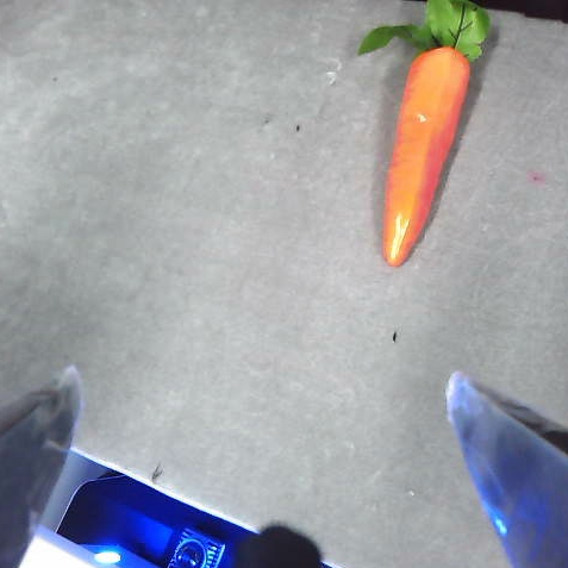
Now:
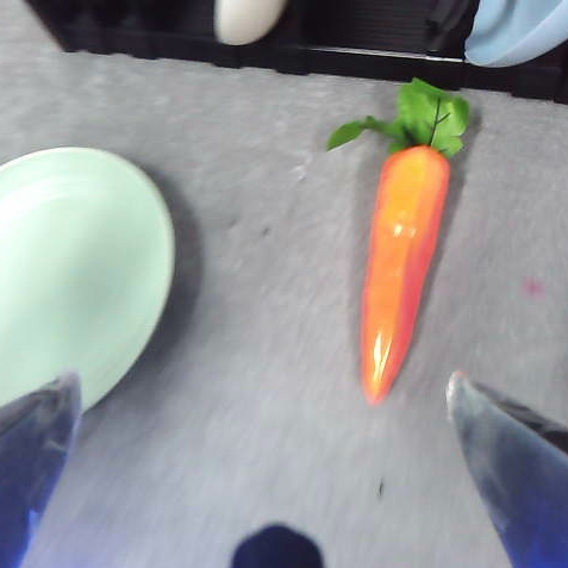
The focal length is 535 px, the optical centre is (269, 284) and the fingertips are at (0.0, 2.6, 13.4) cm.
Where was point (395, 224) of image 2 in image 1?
[419, 116]
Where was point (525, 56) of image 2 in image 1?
out of view
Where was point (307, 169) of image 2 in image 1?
[338, 75]
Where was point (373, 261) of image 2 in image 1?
[397, 147]
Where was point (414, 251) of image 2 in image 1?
[435, 140]
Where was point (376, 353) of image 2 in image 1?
[397, 225]
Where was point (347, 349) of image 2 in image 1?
[369, 226]
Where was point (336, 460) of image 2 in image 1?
[356, 315]
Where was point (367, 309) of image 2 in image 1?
[390, 187]
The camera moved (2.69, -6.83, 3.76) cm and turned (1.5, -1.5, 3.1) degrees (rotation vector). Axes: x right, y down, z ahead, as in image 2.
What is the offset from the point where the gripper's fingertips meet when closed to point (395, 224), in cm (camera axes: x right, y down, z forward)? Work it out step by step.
Same point in image 1: (419, 116)
Lens distortion: small
With the camera's turn undone = (419, 116) rotated by (-1.5, 1.5, -3.1) degrees = (424, 122)
Parallax in y = 122 - 224 = -102 px
Pixels from centre = 122 - 284 = -162 px
Depth = (focal length * move down - pixels from centre * move ahead) / parallax = (535 * (-6.83) - (-162) * 3.76) / (-102) = (-3654.05 - (-609.12)) / (-102) = -3044.93 / (-102) = 29.9 cm
Right of the camera = (x - centre x) * depth / focal length = (395 - 269) * 29.9 / 535 = 7.0 cm
Down from the camera = (y - centre y) * depth / focal length = (224 - 284) * 29.9 / 535 = -3.4 cm
From the fingertips = (right, down, depth) - fingertips = (7.0, -3.4, 29.9) - (0.0, 2.6, 13.4) = (7.0, -6.0, 16.5) cm
Is that point where the fingertips would close? no
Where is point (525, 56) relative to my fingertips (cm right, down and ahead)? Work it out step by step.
Same point in image 1: out of view, so can't triangulate
Depth by eye: about 26.6 cm
Right of the camera: about 12.6 cm
Down from the camera: about -11.2 cm
From the fingertips = (right, down, depth) - fingertips = (12.6, -11.2, 26.6) - (0.0, 2.6, 13.4) = (12.6, -13.8, 13.2) cm
Is that point where the fingertips would close? no
